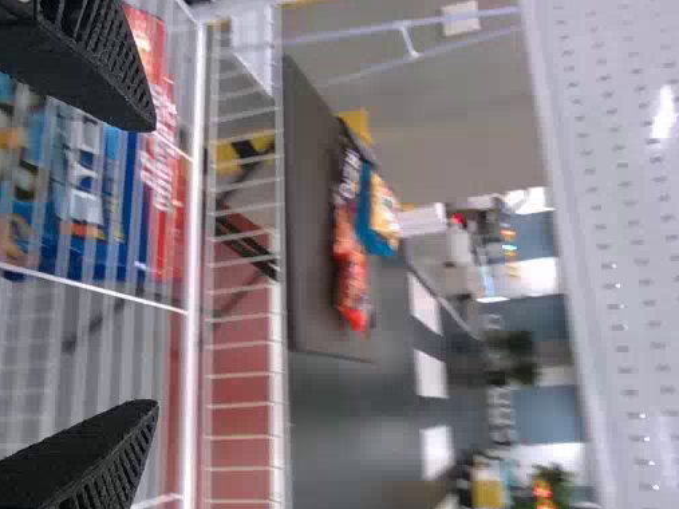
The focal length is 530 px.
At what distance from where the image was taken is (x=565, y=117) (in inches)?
17.18

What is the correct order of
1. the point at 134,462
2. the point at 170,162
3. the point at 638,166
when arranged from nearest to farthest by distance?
the point at 134,462 → the point at 638,166 → the point at 170,162

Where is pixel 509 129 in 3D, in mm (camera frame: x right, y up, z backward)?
(609, 449, -1864)

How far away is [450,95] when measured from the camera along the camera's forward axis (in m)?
1.779

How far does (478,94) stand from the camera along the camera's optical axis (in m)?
1.742

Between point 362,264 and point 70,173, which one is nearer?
point 70,173

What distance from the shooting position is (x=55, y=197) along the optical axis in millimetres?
466

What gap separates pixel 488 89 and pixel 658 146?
1.420 m

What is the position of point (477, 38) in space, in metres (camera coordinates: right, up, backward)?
(0.450, 0.708, -1.707)

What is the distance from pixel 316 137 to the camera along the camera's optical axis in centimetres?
149.6

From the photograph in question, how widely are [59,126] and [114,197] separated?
7.5 centimetres

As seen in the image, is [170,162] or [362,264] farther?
[362,264]

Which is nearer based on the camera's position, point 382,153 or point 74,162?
point 74,162

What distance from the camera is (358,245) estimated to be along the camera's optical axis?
1590 mm

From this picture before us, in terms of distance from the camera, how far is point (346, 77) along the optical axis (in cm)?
189.5

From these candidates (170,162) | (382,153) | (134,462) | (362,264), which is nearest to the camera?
(134,462)

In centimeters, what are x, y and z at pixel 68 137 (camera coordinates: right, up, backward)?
(-23.8, 10.4, -47.7)

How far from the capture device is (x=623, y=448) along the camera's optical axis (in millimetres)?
362

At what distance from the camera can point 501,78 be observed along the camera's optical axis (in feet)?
5.591

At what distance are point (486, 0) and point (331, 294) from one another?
1143 millimetres

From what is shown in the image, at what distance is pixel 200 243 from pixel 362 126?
1418 millimetres

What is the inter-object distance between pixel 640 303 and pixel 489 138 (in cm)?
164.5

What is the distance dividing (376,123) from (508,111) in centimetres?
45.6
